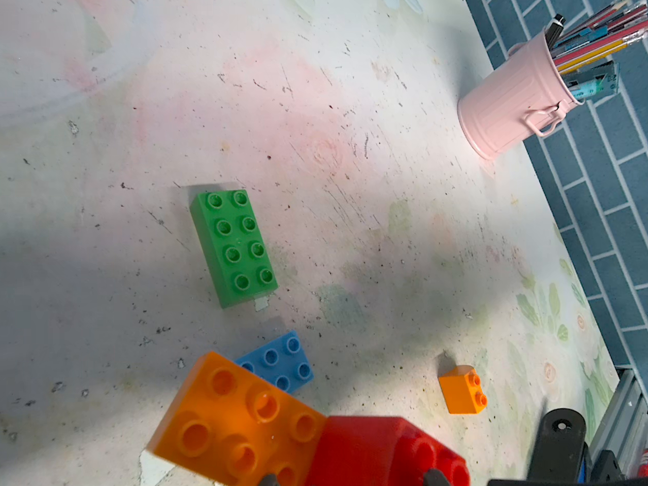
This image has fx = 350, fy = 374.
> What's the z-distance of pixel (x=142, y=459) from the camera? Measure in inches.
It's 6.7 in away.
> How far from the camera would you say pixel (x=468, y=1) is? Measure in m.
Close to 0.676 m.
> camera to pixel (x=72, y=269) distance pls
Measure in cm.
It's about 18.5 cm away.
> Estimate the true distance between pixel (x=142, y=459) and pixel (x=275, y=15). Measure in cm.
Around 33.1 cm.
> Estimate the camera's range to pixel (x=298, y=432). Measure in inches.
It's 4.3 in away.
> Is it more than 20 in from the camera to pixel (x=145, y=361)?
nope
